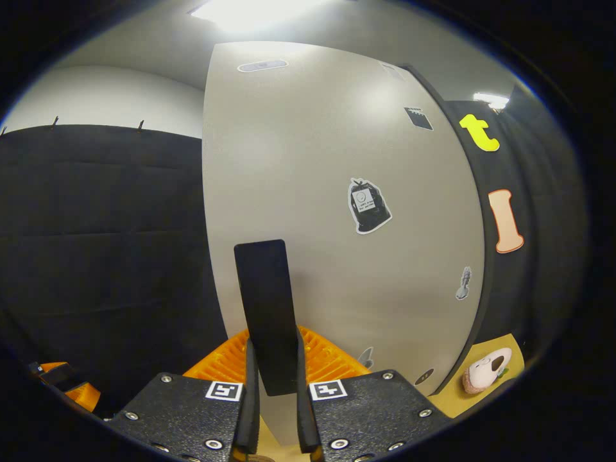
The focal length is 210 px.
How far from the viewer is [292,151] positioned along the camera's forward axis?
0.182 m

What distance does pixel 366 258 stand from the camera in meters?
0.170

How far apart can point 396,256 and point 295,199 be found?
106 mm

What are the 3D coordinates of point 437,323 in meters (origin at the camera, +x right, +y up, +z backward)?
(0.137, -0.103, -0.157)

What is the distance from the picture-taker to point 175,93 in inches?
46.25

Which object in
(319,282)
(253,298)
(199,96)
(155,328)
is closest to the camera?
(253,298)

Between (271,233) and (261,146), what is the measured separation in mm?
100

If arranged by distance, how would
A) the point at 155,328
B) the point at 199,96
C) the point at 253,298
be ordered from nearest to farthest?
the point at 253,298 → the point at 155,328 → the point at 199,96

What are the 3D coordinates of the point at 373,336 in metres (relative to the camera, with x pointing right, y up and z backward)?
(0.065, -0.109, -0.160)

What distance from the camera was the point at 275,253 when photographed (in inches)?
4.95

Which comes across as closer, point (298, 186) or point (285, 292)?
point (285, 292)

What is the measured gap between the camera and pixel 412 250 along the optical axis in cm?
16.7

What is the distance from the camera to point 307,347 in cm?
11.3

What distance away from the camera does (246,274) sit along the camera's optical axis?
122 millimetres

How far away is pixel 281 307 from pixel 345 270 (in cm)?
6.8

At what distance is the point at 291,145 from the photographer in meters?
0.183

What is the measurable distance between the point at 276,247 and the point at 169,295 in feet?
2.291

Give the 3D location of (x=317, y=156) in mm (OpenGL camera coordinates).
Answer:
(11, 80, -181)

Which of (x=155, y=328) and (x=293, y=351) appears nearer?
(x=293, y=351)

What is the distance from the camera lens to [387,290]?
0.165m

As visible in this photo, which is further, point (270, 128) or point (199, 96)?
point (199, 96)

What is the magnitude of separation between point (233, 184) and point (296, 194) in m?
0.062

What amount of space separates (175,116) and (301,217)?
2014 millimetres
